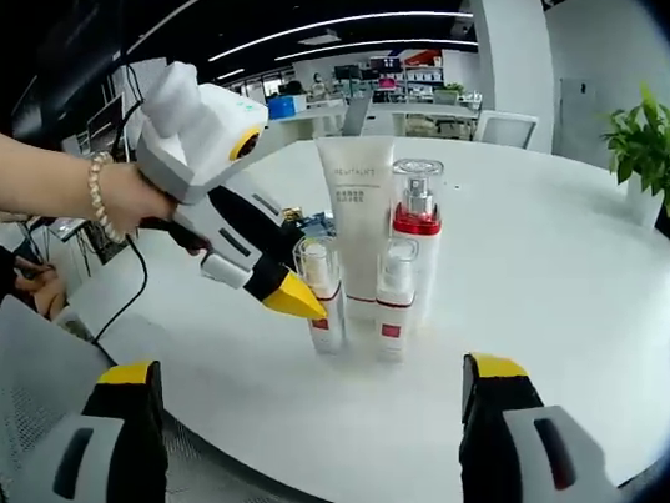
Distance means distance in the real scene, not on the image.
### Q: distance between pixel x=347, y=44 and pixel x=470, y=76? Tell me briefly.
267.2cm or so.

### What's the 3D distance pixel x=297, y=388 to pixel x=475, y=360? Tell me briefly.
Best guess: 17.4cm.

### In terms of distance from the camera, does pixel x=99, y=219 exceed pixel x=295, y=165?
no

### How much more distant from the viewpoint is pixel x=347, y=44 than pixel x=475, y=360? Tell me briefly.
by 415.9cm

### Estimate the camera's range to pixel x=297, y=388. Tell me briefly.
Approximately 21.6cm.

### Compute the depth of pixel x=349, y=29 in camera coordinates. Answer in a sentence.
I'd say 388.7cm.

